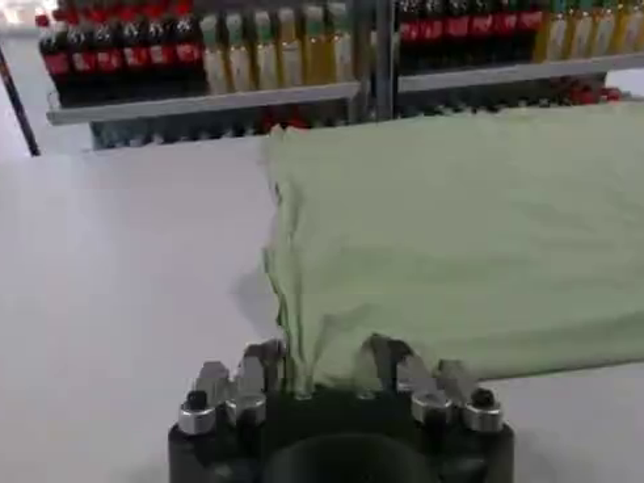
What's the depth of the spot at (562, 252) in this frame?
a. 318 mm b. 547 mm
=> a
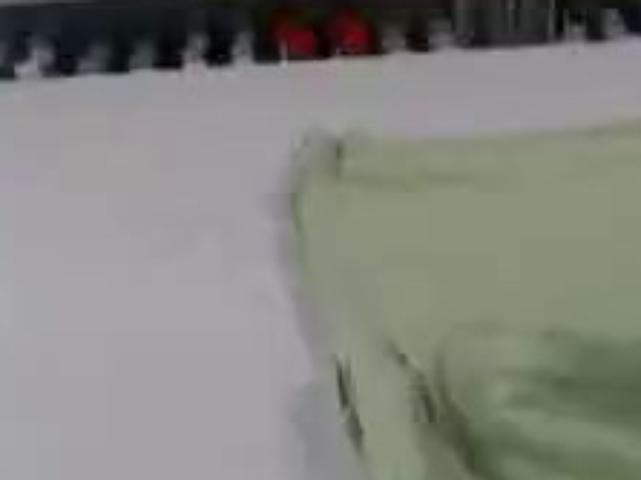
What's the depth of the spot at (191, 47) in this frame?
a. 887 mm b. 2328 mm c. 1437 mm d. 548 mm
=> c
